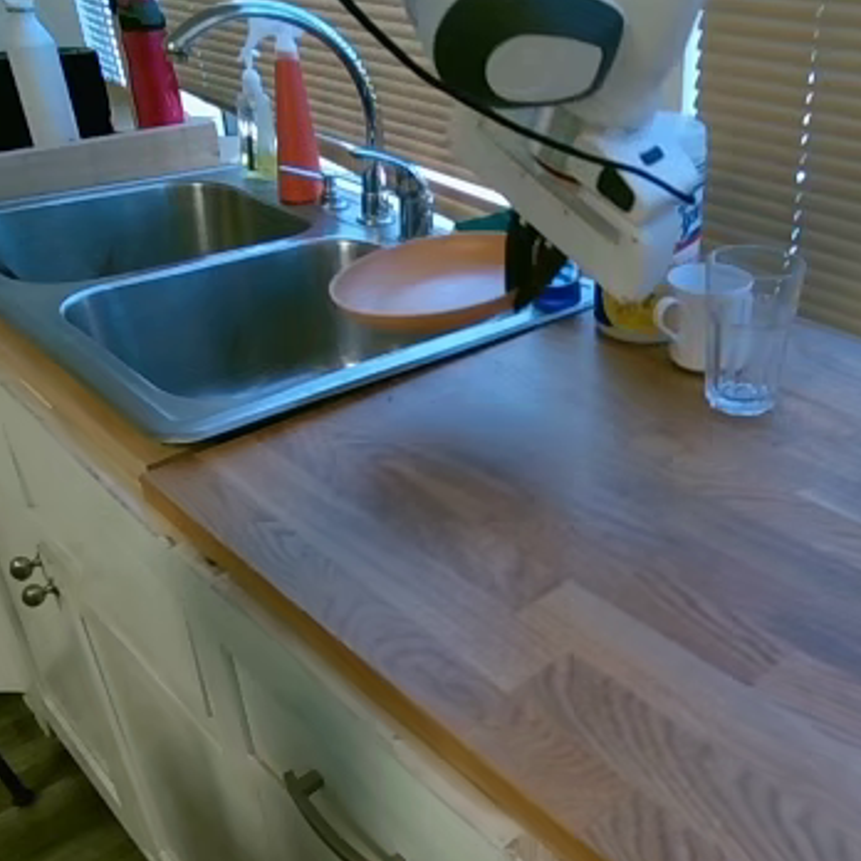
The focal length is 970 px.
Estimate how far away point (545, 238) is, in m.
0.738
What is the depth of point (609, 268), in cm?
70.0
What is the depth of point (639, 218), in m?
0.641
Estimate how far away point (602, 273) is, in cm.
70.7
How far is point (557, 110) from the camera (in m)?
0.623
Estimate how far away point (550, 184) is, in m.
0.700
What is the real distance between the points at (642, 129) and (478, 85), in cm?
13.8
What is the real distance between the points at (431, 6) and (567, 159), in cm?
14.3
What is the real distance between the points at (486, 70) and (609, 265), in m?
0.192
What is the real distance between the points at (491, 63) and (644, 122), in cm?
13.8
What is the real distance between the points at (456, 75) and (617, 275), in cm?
19.9
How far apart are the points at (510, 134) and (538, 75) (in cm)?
15.4
